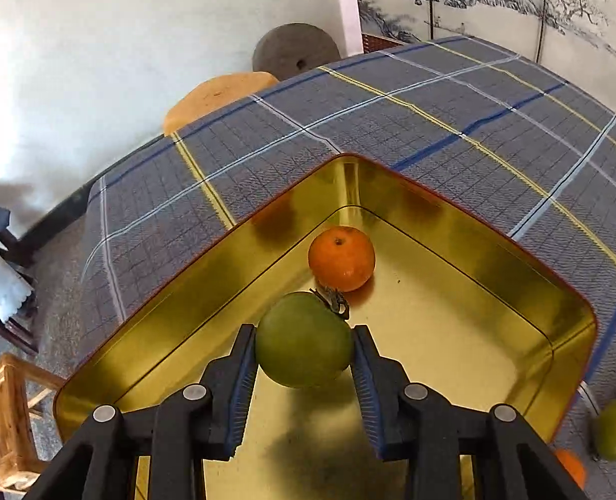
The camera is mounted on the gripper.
> Which of the green fruit at column 303, row 341 or the orange fruit at column 342, row 258 is the shorter distance from the camera?
green fruit
> Does point column 115, row 147 appear deeper in the image than point column 495, row 85? Yes or no?
Yes.
> What's the distance to point column 357, row 473 from the camera position (cm)?
12.1
> Which sits in front relative to the camera, point column 127, row 149 or point column 166, row 171?
point column 166, row 171
> Which is more close to camera, point column 273, row 38 or point column 68, row 330?
point column 68, row 330
> How far off is the green fruit at column 303, row 341 from the orange fruit at column 342, row 258 (cm)?
7.0
